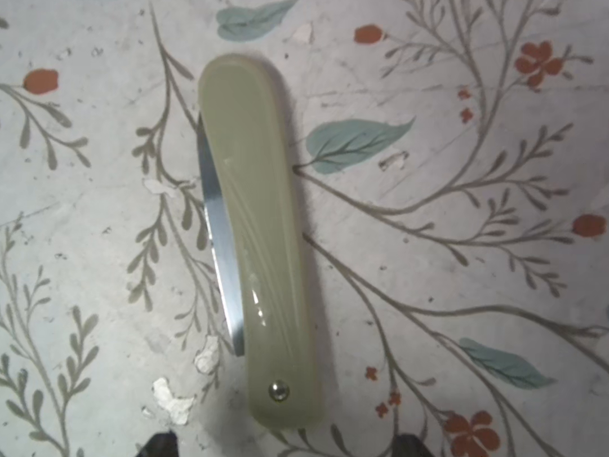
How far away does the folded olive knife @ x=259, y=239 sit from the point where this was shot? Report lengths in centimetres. 10.9 cm
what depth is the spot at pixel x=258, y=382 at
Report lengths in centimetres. 10.8 cm
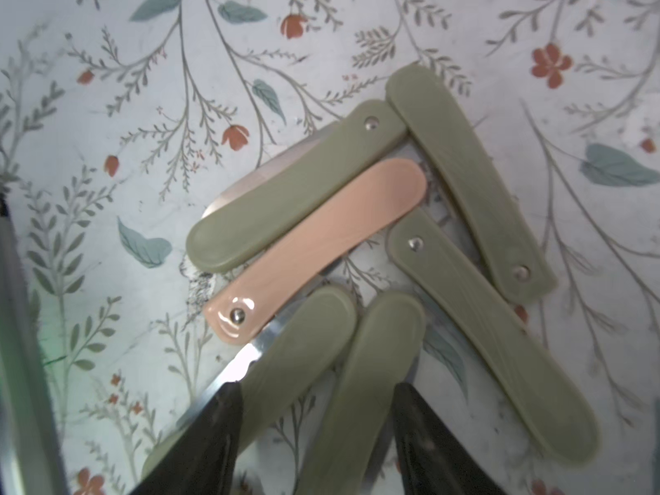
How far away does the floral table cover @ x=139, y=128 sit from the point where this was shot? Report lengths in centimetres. 12.2 cm
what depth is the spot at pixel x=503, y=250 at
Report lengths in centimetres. 10.9 cm
